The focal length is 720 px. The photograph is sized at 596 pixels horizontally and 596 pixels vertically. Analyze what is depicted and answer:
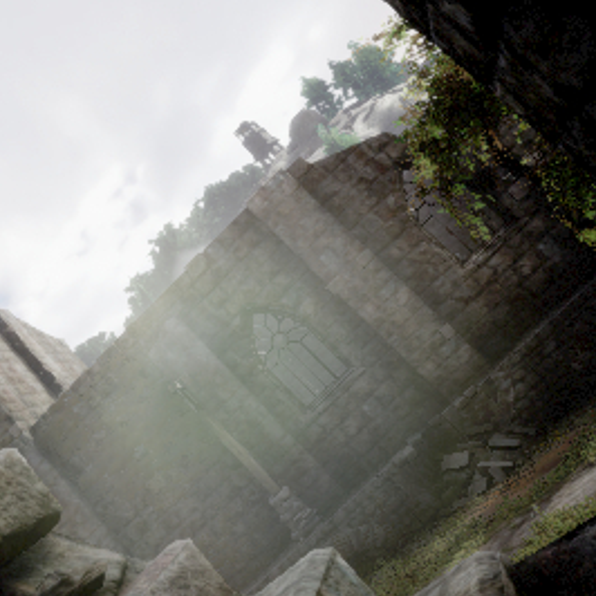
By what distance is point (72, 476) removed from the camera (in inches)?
737

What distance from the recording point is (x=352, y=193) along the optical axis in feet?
63.0

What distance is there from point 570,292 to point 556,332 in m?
2.33

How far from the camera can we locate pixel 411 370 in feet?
61.3

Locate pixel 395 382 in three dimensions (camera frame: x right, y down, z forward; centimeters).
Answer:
(231, 214, 1868)

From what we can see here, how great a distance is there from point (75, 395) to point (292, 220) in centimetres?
750

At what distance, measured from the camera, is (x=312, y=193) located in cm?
1922

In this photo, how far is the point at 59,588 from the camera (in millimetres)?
3030

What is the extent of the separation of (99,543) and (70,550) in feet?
52.8

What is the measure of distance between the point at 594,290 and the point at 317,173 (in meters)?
6.97

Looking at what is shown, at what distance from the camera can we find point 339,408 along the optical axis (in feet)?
61.2

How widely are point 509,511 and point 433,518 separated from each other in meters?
3.59

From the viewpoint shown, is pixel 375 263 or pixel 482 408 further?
pixel 375 263

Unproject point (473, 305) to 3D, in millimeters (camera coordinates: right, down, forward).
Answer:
(4153, 239, 18802)

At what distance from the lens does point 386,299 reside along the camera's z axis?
1856 centimetres

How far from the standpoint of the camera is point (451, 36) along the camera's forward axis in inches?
114

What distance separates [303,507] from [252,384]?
353 cm

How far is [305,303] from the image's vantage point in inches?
746

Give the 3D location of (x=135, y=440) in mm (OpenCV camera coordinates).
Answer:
(-4365, 3852, 18698)
